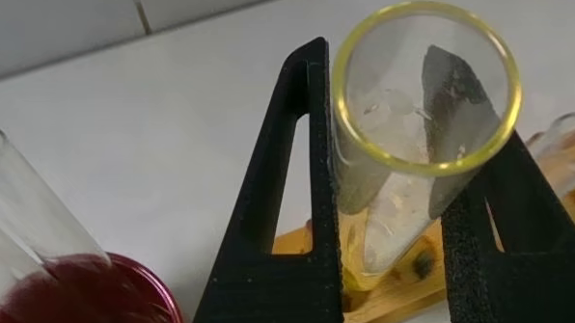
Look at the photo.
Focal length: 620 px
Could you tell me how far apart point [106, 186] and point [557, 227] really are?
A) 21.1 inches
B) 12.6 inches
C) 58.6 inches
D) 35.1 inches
B
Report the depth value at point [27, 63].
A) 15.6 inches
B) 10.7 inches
A
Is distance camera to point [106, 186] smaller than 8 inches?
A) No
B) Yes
A
